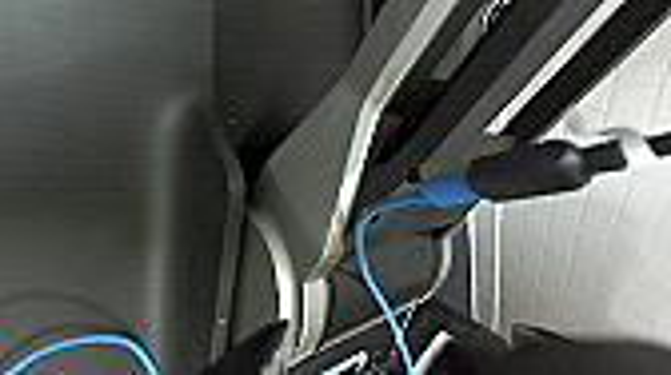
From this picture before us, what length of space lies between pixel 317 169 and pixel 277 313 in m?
0.089

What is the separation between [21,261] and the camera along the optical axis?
0.185 m

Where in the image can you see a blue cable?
(365, 261)

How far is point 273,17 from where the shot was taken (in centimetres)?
29.6

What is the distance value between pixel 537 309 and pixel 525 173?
5.171 ft

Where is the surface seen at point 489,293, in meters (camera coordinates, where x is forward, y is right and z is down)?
(1.582, 0.703, 0.426)

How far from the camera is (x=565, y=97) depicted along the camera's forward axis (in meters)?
0.221

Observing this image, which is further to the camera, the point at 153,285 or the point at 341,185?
the point at 153,285

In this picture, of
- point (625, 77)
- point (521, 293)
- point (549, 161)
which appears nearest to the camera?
point (549, 161)

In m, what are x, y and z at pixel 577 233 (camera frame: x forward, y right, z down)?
(1.079, 0.747, 0.110)

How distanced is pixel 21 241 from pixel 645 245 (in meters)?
1.255

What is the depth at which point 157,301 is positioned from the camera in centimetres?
23.5

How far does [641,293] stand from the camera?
1.027 meters

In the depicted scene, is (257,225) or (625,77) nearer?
(257,225)

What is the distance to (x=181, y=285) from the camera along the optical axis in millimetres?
235

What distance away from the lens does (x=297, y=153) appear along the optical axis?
20.7 cm

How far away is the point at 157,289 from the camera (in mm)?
233

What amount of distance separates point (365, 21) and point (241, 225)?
26.1 cm
